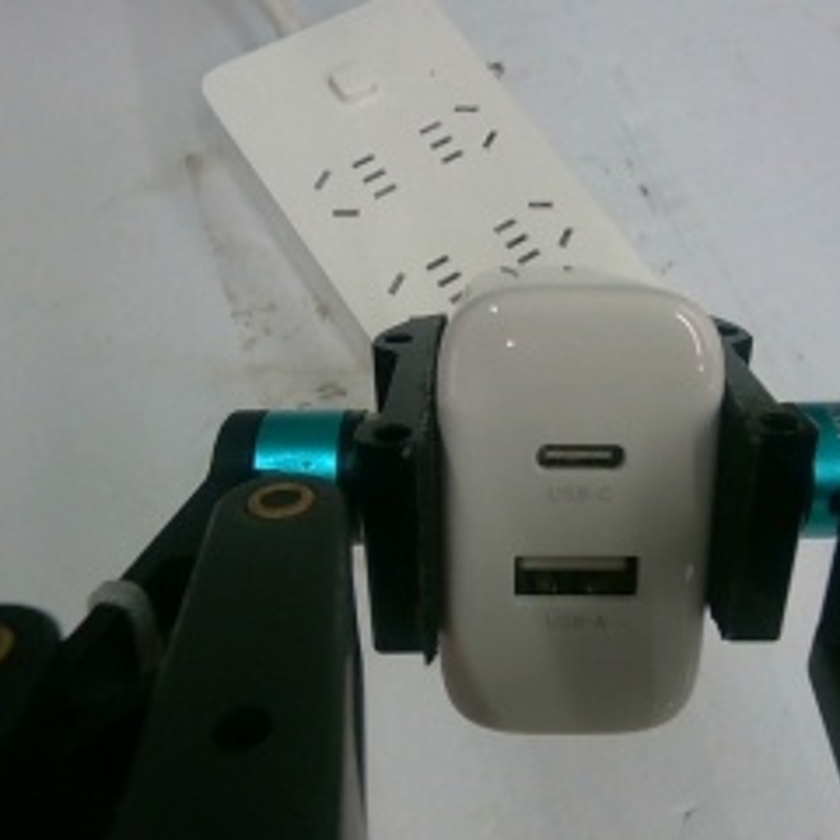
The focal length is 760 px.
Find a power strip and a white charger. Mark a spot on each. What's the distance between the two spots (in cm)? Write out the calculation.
Power strip: pixel (428, 197), depth ≈ 23.7 cm
White charger: pixel (579, 358), depth ≈ 9.1 cm
Difference in the image plane ≈ 6.9 cm
Depth difference = 23.7 - 9.1 = 14.6 cm
Total distance = √(difference in the image plane² + depth difference²) = √(6.9² + 14.6²) = 16.1 cm
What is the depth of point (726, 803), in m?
0.218
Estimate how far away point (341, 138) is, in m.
0.239
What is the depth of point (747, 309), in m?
0.272
